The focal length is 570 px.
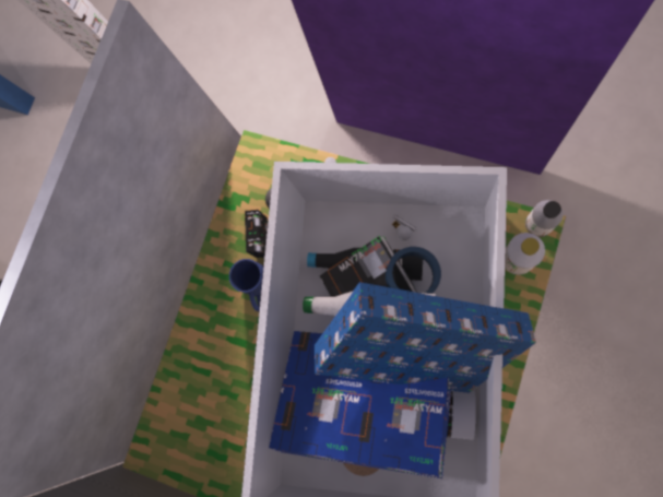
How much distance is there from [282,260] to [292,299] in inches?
4.84

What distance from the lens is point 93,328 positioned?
101.3cm

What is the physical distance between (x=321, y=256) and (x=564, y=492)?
1.18m

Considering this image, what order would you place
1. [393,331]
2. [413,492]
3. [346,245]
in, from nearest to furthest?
[393,331], [413,492], [346,245]

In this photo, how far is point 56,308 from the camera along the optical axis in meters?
0.90

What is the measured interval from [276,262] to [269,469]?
0.37 meters

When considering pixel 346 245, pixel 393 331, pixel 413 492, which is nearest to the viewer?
pixel 393 331

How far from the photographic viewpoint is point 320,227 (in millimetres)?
1208

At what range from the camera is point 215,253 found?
1.24 m

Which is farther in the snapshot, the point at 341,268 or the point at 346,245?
the point at 346,245

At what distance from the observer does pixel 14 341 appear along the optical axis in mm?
831

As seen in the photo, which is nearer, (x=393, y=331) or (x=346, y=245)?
(x=393, y=331)

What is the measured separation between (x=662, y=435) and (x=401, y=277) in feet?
3.96

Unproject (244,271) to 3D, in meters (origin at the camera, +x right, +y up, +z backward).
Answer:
(-0.181, -0.048, -1.197)

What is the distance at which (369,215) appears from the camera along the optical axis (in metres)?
1.20

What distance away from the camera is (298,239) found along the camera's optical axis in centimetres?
118.1

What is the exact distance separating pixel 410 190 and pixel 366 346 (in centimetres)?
35.5

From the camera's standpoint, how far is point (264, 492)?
3.318 ft

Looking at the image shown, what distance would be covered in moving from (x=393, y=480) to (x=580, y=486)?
938mm

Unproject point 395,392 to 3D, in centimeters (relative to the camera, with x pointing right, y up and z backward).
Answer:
(11.0, -24.6, -97.5)

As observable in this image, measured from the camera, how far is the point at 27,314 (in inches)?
33.12

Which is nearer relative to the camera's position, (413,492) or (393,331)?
(393,331)

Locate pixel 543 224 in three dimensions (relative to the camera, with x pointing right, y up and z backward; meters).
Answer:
(0.391, 0.044, -1.050)
